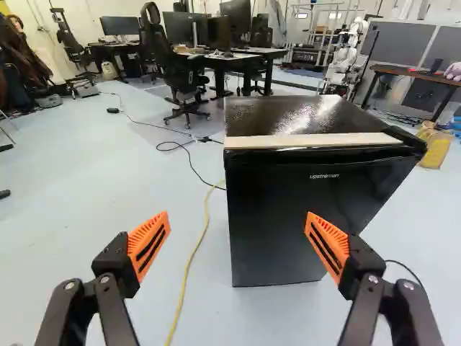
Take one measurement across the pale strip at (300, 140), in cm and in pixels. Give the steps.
True size ≈ 41.7 cm
Edges: (224, 143), (394, 138)
Size in the image = √((394 − 224)² + (143 − 138)²) = 170 px
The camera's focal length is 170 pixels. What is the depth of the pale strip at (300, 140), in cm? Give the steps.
Depth = focal length × true size ÷ size in the image = 170 × 41.7 ÷ 170 = 41.7 cm
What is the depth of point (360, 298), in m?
0.093
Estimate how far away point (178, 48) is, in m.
1.952
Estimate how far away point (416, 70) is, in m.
2.181
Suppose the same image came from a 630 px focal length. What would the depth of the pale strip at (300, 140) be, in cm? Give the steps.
Depth = focal length × true size ÷ size in the image = 630 × 41.7 ÷ 170 = 154.5 cm
